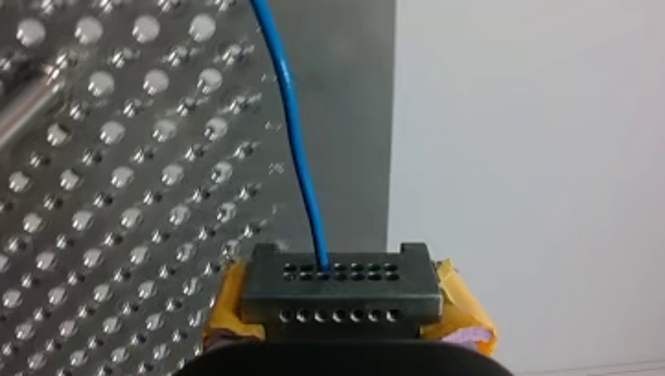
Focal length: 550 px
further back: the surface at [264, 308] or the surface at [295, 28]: surface at [295, 28]
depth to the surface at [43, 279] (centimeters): 25
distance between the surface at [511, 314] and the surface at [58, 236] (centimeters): 108
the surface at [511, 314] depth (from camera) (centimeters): 117
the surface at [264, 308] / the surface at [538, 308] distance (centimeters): 116
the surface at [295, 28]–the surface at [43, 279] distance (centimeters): 16
